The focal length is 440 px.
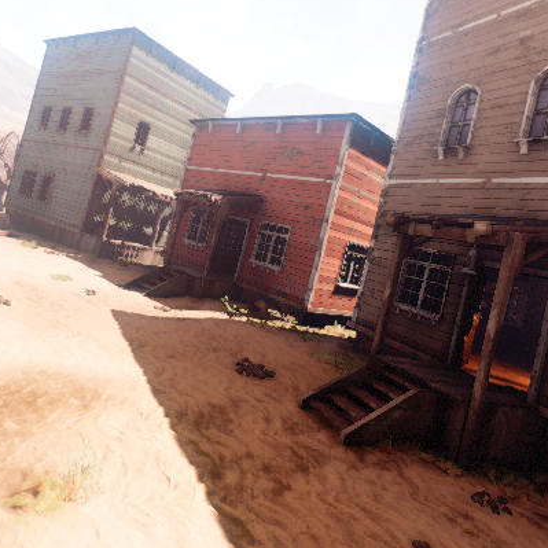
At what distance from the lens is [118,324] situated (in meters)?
9.77

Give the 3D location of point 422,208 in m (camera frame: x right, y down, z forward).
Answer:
(3.62, -1.71, 11.30)

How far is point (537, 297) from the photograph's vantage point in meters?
16.3

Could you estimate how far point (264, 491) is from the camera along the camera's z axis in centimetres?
517

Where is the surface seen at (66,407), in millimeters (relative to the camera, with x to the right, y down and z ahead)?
(-2615, 1641, 5527)

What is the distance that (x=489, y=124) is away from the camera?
32.8 ft

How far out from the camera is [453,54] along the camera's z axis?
1112 centimetres

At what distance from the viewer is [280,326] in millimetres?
13410

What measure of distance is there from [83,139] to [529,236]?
1997 cm

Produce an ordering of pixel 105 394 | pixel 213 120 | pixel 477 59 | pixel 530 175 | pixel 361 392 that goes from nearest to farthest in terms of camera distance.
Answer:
pixel 105 394
pixel 361 392
pixel 530 175
pixel 477 59
pixel 213 120

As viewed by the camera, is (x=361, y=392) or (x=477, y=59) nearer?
(x=361, y=392)

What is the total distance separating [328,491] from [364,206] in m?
11.1

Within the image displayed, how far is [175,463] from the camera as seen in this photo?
5.10m

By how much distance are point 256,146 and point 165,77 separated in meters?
9.28

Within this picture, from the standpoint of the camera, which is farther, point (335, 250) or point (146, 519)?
point (335, 250)

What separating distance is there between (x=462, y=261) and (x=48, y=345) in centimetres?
850

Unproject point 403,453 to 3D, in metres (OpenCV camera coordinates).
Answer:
(1.85, 2.59, 7.29)

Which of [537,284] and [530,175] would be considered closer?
[530,175]

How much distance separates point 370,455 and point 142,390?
11.3ft

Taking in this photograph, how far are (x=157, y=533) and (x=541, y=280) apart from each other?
15907 mm

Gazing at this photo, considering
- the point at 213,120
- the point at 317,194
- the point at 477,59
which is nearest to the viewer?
the point at 477,59

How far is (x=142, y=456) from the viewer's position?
505cm

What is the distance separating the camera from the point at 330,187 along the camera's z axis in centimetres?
1395
